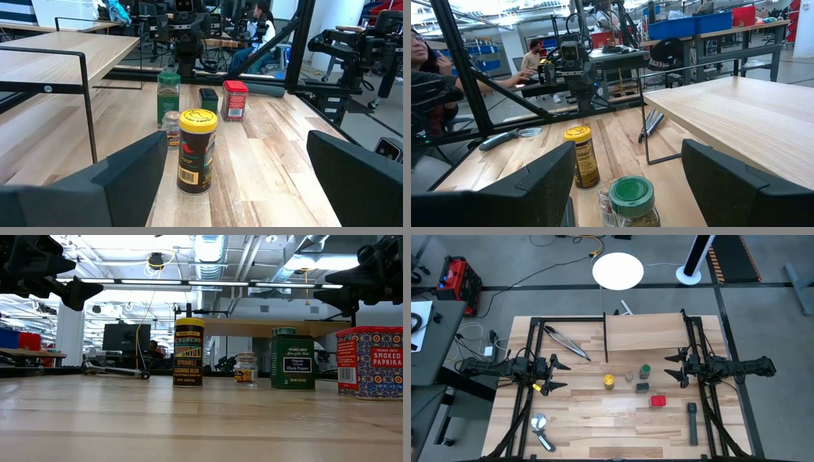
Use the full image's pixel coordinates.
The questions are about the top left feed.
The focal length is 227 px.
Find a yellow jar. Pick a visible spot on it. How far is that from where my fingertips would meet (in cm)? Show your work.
Where the fingertips would meet: pixel (241, 142), depth: about 11.0 cm
Yellow jar: pixel (197, 149), depth: about 28.3 cm
Forward = object depth - fingertip depth = 28.3 - 11.0 = 17.3 cm
Right of the fingertips: about -3.8 cm
Down from the fingertips: about 3.9 cm
Distance = sqrt(forward^2 + right^2 + down^2) = sqrt(17.3^2 + (-3.8)^2 + 3.9^2) = 18.1 cm
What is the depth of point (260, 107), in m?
0.63
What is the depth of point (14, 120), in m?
0.44
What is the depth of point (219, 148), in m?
0.42
